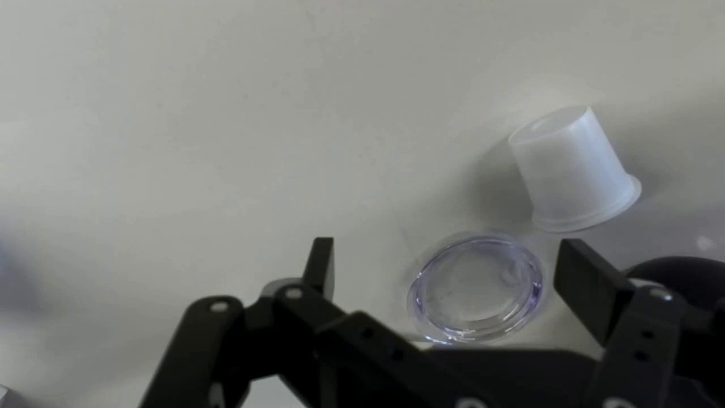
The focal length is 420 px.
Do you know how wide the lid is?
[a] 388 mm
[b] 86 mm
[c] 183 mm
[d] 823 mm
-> [b]
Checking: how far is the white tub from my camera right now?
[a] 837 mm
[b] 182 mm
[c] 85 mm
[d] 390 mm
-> [b]
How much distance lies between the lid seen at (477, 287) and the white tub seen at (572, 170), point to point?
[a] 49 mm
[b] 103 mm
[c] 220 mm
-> [b]
